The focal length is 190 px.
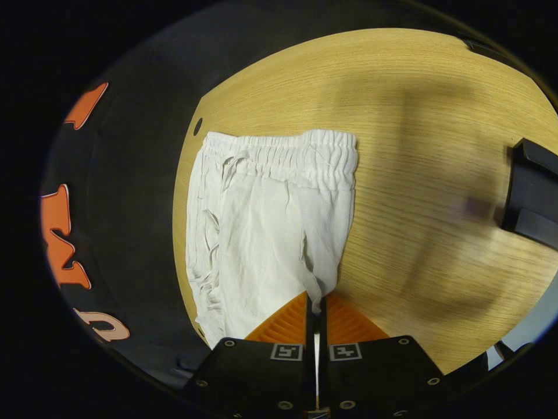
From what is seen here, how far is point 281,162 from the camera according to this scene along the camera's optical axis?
6.45 inches

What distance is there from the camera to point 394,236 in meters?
0.10

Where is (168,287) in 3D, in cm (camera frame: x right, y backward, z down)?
(-47.0, -59.7, 34.5)

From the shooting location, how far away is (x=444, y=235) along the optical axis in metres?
0.08

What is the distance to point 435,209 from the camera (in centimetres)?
8.1

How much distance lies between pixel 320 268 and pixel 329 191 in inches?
2.49

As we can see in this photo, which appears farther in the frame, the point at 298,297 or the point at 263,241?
the point at 263,241

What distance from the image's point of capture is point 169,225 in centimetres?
57.6

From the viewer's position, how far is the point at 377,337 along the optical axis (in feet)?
0.21

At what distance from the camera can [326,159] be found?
0.12m

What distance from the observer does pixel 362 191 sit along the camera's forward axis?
4.62 inches

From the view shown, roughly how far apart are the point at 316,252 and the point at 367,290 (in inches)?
2.00

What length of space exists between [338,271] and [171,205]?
0.61 metres

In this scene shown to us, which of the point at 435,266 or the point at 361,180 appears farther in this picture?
the point at 361,180

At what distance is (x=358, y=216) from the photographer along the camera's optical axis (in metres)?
0.12

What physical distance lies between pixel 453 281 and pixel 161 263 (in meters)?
0.77

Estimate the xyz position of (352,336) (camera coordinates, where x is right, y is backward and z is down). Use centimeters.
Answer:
(3.4, -6.9, 7.4)

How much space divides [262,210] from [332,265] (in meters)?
0.09

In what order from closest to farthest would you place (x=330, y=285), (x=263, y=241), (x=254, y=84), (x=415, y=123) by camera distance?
1. (x=415, y=123)
2. (x=330, y=285)
3. (x=263, y=241)
4. (x=254, y=84)

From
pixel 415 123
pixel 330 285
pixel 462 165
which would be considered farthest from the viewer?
pixel 330 285

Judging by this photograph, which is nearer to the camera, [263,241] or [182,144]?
[263,241]

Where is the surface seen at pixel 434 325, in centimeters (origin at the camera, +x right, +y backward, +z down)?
(10.1, -6.9, 9.2)

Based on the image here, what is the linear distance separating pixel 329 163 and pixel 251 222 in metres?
0.10
